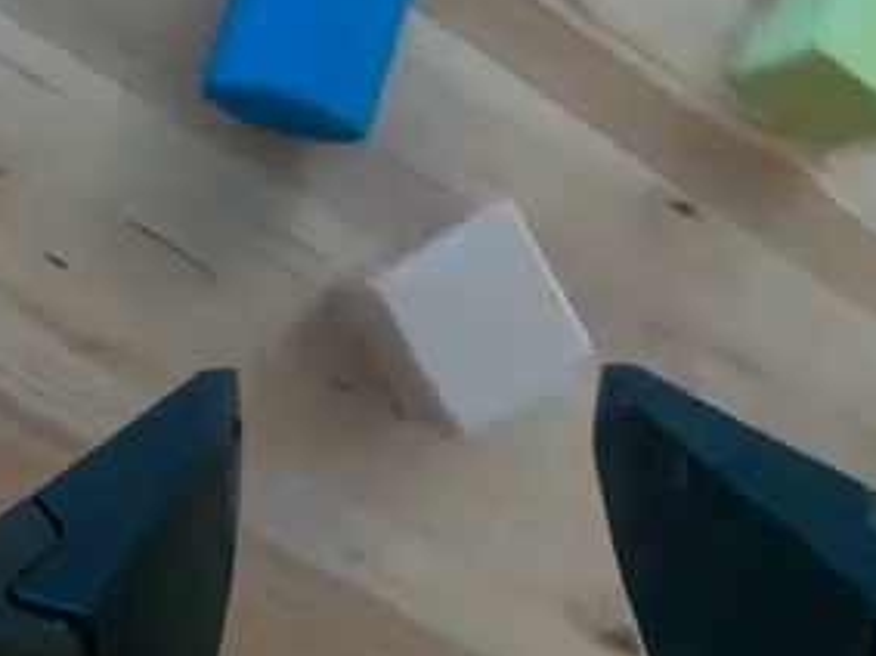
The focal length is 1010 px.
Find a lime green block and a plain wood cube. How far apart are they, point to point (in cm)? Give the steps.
Lime green block: pixel (849, 69), depth ≈ 18.6 cm
Plain wood cube: pixel (478, 338), depth ≈ 16.7 cm
Offset in the image plane ≈ 8.6 cm
Depth offset = 18.6 - 16.7 = 1.9 cm
Distance = sqrt(offset in the image plane^2 + depth offset^2) = sqrt(8.6^2 + 1.9^2) = 8.8 cm
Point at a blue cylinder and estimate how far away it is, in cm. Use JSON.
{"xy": [304, 47], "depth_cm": 16.4}
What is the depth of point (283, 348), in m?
0.19
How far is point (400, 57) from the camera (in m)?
0.20
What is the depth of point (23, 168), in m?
0.18
